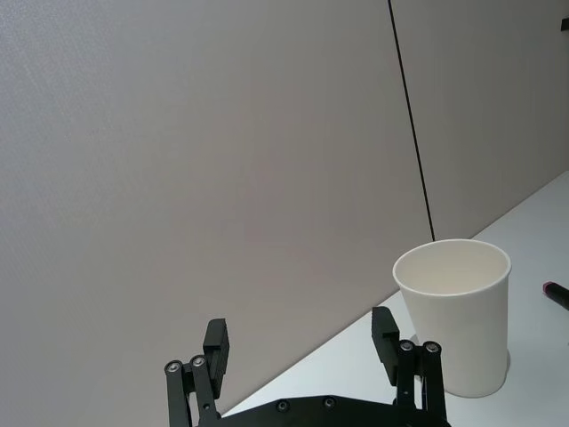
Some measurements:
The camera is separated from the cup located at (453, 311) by 0.264 metres.
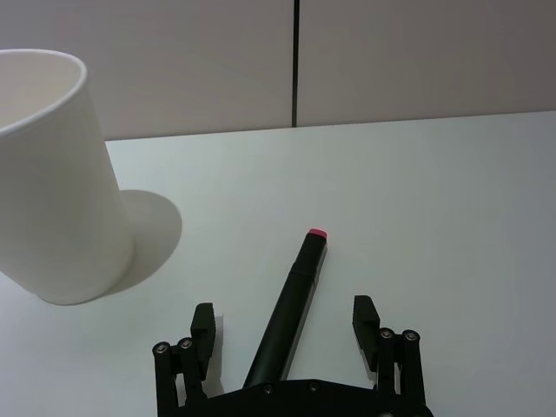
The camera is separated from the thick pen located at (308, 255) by 0.205 metres.
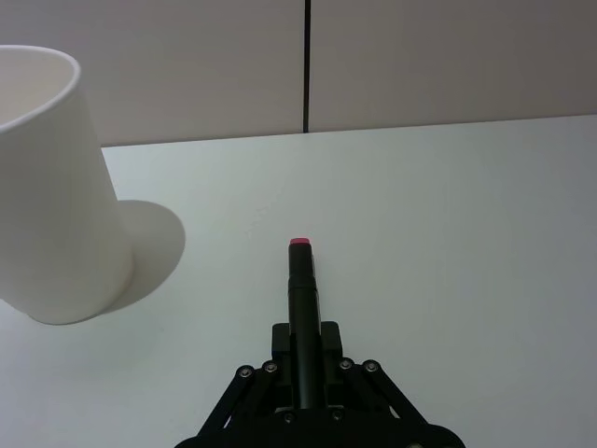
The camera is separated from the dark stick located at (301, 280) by 0.177 metres.
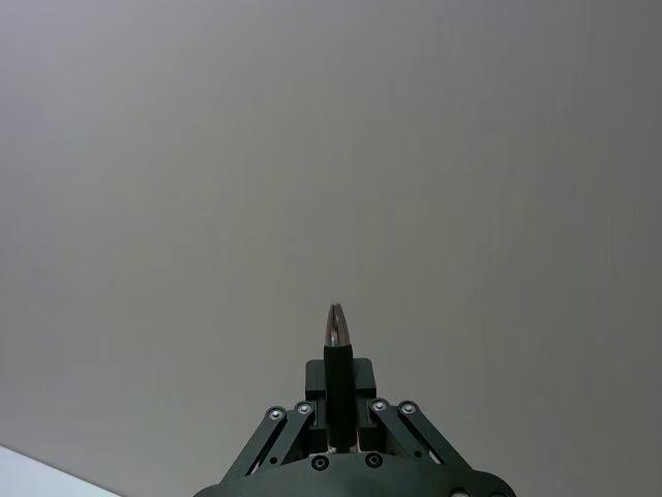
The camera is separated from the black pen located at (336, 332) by 0.147 metres.
